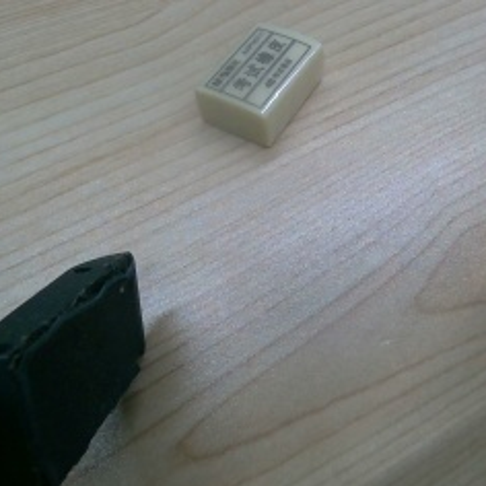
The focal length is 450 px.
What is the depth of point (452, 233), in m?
0.112
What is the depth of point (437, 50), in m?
0.143
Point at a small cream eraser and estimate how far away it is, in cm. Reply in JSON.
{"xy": [252, 97], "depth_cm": 11.5}
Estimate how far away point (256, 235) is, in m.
0.112
